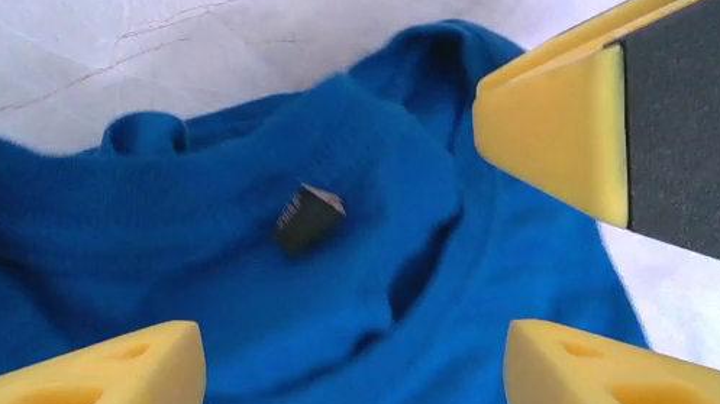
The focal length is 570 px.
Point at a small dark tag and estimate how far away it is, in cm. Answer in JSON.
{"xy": [310, 217], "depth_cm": 15.6}
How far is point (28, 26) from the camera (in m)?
0.159
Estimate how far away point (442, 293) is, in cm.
17.0
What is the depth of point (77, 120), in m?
0.162
